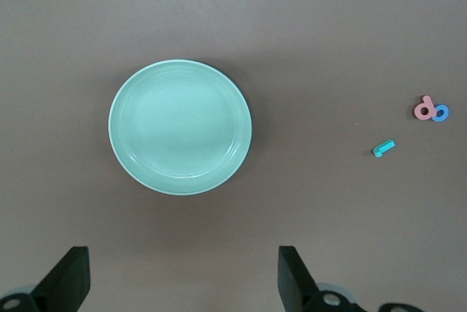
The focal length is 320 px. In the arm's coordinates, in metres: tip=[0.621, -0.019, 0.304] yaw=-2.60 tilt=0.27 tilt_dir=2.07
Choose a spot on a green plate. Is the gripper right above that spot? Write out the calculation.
Green plate: at (181, 124)
Going straight down, the gripper lands at: (199, 100)
Gap right in the picture ~ -0.026 m
Gap up in the picture ~ -0.034 m
Picture right, in the arm's axes = (cos(yaw), sin(yaw)) = (cos(-2.60), sin(-2.60)) = (-0.857, -0.516)
Picture up, in the arm's axes = (-sin(yaw), cos(yaw)) = (0.516, -0.857)
Move = gap right * picture right + gap up * picture up = -0.026 * (-0.857, -0.516) + (-0.034) * (0.516, -0.857) = (0.005, 0.043) m
New position = tip + move = (0.621, -0.019) + (0.005, 0.043) = (0.626, 0.024) m
Distance to move = sqrt(0.005**2 + 0.043**2) = 0.043 m
Lined up (within 0.02 m)? 0.043 >= 0.02, so no
